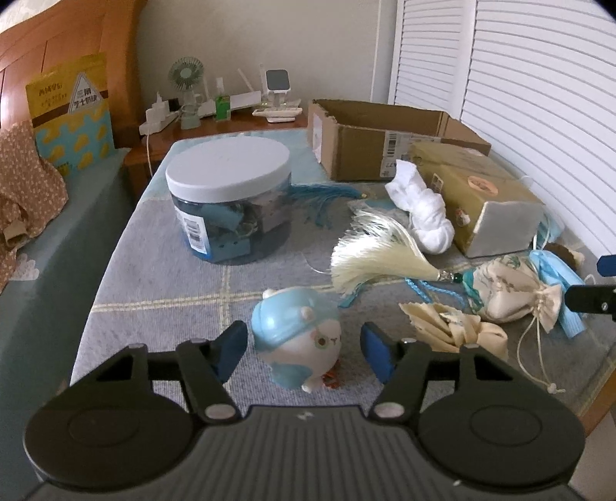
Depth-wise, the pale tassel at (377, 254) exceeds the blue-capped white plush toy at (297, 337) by 8 cm.
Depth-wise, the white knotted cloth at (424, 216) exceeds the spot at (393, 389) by 14 cm.
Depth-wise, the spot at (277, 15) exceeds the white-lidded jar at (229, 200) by 51 cm.
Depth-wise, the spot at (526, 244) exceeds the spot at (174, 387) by 9 cm.
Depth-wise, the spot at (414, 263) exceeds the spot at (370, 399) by 6 cm.
